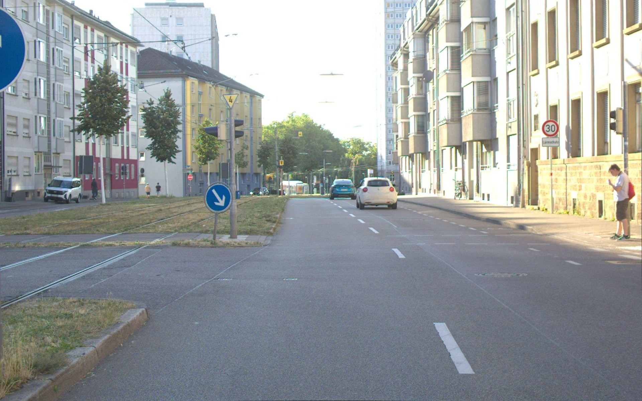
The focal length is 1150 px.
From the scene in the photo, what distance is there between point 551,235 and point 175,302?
17.6 meters

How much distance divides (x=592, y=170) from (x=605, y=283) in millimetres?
21064

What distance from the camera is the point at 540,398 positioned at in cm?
796

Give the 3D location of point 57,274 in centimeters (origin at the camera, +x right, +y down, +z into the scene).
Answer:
(-385, 115, 1687)

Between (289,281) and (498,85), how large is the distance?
127ft

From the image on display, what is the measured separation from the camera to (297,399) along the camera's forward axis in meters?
7.87

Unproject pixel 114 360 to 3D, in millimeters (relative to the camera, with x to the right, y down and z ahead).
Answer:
(-1643, 1315, 9225)

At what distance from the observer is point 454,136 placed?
64567 millimetres

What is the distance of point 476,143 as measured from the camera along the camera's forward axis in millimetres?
61756

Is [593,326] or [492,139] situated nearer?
[593,326]

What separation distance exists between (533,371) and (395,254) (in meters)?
12.9

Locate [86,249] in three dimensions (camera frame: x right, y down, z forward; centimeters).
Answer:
(-467, 106, 2305)

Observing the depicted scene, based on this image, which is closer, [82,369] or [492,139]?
[82,369]

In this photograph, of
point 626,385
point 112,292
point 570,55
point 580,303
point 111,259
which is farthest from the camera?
point 570,55

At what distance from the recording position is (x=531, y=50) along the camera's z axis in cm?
4613

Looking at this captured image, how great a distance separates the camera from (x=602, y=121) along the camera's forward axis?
3541 centimetres

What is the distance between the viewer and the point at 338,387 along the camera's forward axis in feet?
27.1

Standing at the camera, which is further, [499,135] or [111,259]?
[499,135]

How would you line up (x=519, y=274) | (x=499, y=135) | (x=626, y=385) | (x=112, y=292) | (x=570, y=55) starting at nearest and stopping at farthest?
(x=626, y=385) → (x=112, y=292) → (x=519, y=274) → (x=570, y=55) → (x=499, y=135)

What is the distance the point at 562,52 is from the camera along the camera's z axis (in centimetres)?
4124

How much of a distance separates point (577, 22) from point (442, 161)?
3925cm

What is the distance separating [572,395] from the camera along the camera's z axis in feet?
26.5

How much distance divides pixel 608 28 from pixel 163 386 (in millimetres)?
29138
